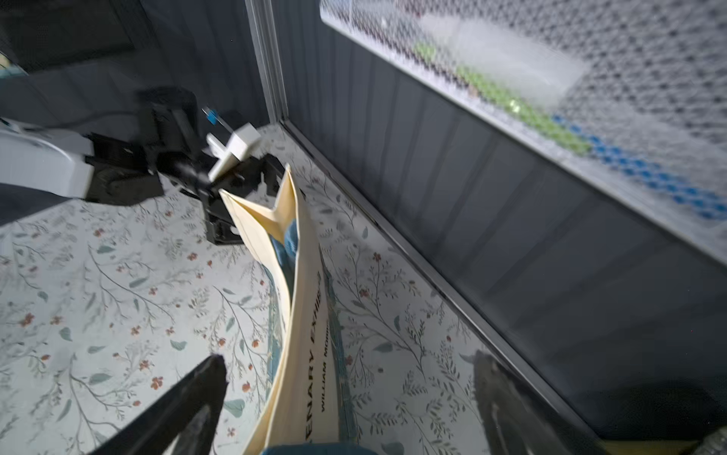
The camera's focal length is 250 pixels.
1. the depth at point 92,102 (millimeters)? Answer in a sentence.
Seen from the camera, point 92,102 lies at a depth of 532 millimeters.
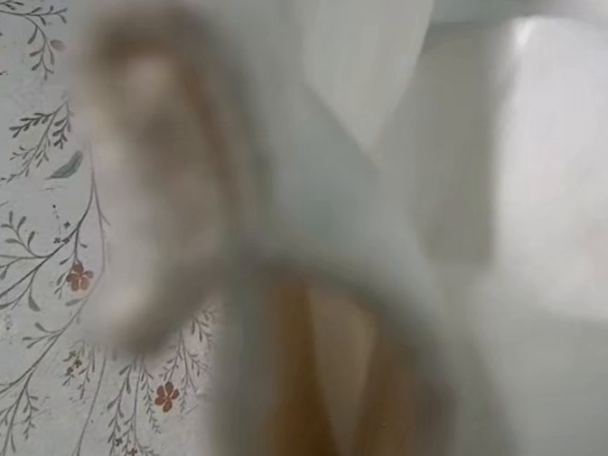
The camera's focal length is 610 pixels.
2. the depth at point 21,302 (millimeters)? Answer in a sentence.
Seen from the camera, point 21,302 lies at a depth of 409 millimeters.
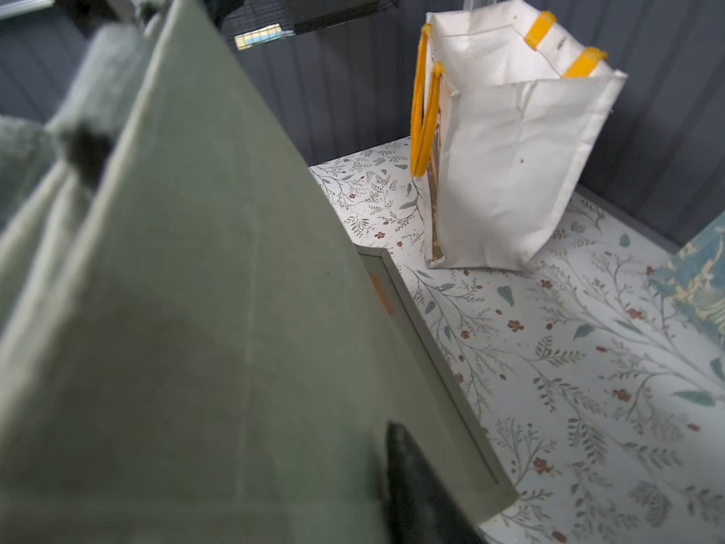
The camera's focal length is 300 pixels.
3. the depth at point 544,51 (millimeters)? Answer in a sentence.
Seen from the camera, point 544,51 lies at a depth of 413 millimeters.
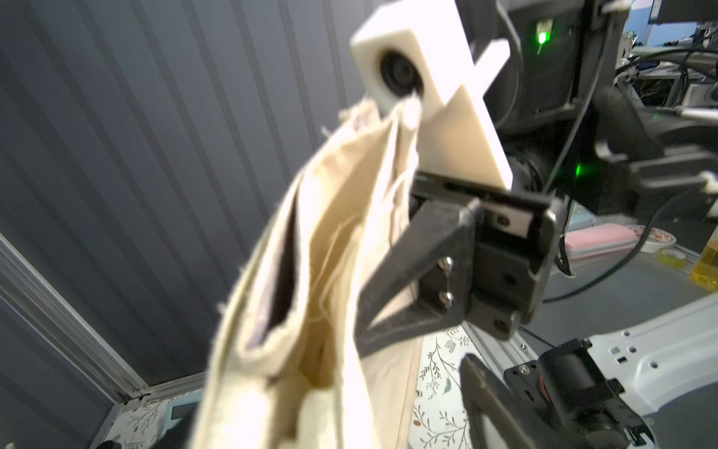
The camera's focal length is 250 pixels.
4. the depth at point 196,83 (millimeters)? Answer in a sentence.
Seen from the camera, point 196,83 lies at a depth of 348 millimeters.
